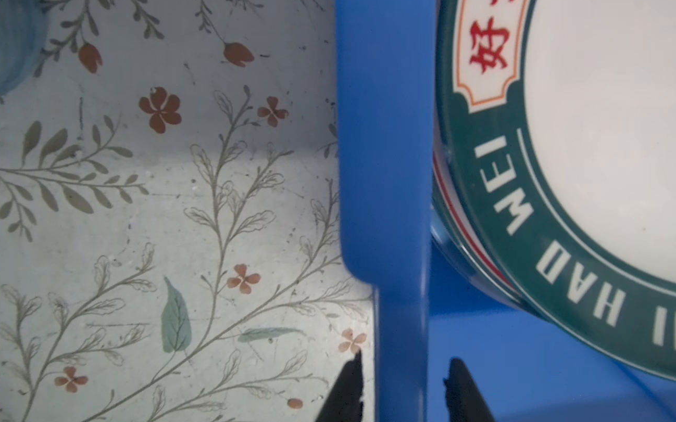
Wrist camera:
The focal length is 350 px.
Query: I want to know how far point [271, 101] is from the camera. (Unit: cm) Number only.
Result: 16
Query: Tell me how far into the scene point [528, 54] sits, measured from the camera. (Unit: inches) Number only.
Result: 4
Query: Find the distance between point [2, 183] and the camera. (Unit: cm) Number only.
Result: 17
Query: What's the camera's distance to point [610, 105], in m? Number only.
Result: 0.09
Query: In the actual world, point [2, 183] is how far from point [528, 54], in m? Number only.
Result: 0.21
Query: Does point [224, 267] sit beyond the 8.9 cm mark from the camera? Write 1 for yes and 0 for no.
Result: 1
